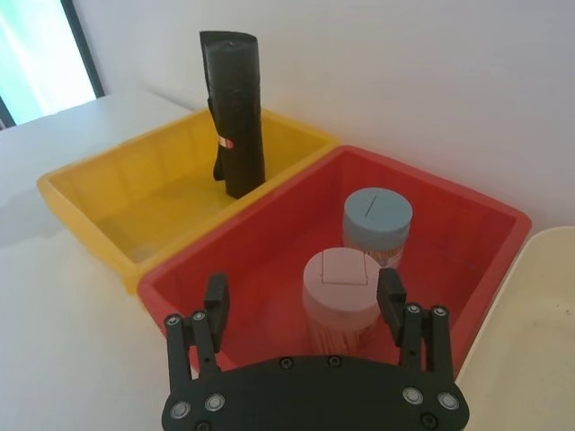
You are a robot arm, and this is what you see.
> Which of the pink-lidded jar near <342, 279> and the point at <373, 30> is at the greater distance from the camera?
The point at <373, 30>
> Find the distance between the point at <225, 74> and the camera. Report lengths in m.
0.304 meters
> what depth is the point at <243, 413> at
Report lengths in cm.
10.1 centimeters
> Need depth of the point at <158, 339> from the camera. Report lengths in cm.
27.4 centimeters
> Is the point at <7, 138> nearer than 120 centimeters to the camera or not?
Yes
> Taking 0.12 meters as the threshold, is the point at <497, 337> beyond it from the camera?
Yes
